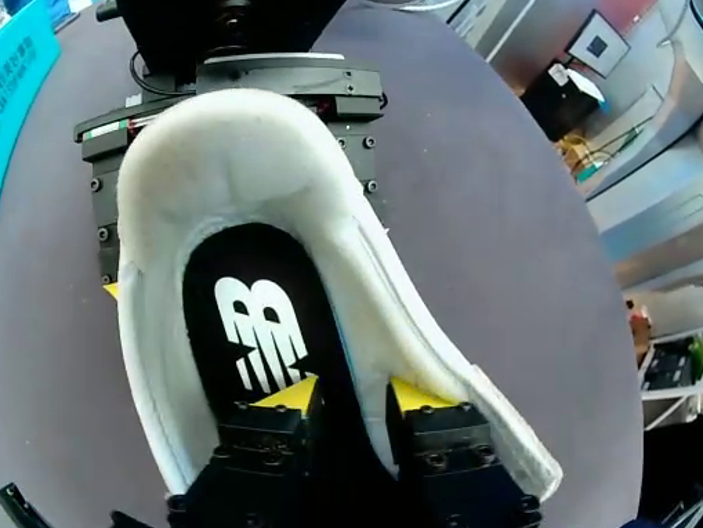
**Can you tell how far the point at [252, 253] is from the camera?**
10.8 cm

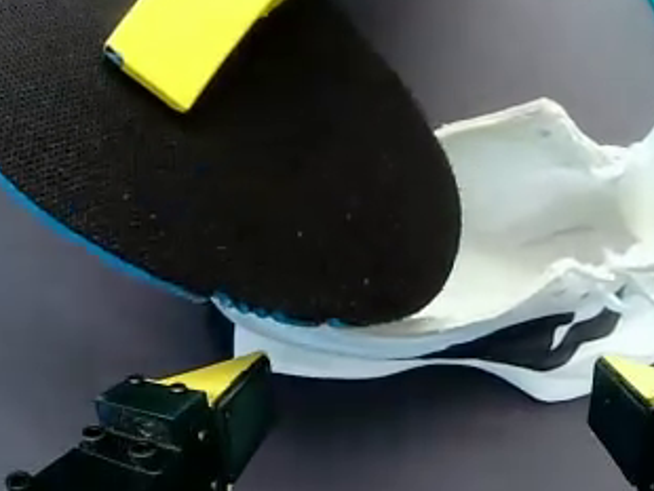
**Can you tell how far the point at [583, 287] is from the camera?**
12.1 cm

